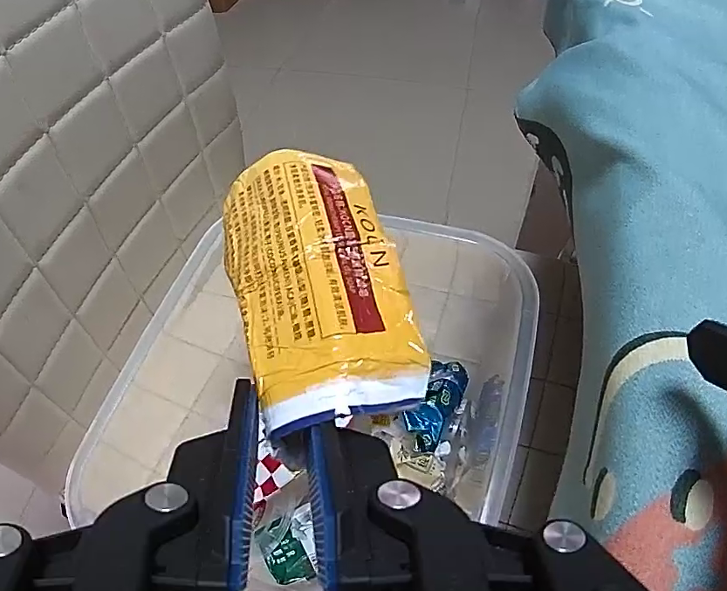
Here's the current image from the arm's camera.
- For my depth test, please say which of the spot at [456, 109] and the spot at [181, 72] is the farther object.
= spot at [456, 109]
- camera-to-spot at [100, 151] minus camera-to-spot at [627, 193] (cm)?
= 16.2
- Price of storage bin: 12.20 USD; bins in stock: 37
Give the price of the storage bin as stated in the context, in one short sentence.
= The storage bin costs 12.20 USD.
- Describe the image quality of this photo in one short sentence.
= The photo is fairly clear and evenly lit, though the small printing is a little soft.
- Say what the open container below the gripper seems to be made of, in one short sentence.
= It seems to be made of clear plastic.
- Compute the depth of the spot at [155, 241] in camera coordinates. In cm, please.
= 43.5
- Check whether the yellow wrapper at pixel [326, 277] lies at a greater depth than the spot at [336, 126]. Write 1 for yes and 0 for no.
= 0
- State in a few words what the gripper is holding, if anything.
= A yellow printed packet
